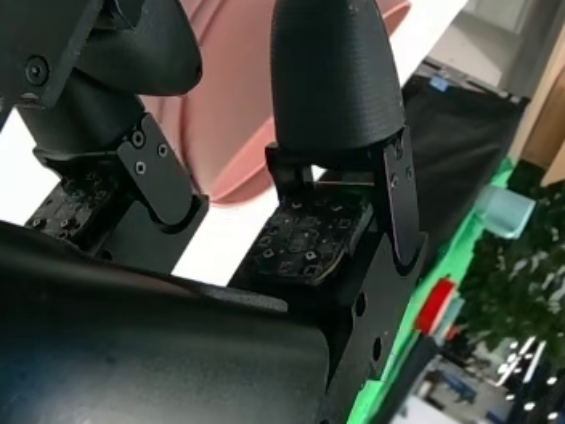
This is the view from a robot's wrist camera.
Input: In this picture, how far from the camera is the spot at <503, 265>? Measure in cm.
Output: about 351.2 centimetres
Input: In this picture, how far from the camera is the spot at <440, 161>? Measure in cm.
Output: about 104.9 centimetres
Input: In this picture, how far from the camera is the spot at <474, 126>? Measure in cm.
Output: about 107.1 centimetres
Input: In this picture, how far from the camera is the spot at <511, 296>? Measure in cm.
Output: about 349.1 centimetres
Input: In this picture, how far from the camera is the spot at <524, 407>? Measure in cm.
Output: about 514.9 centimetres
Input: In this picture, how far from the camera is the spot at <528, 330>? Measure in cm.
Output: about 350.3 centimetres
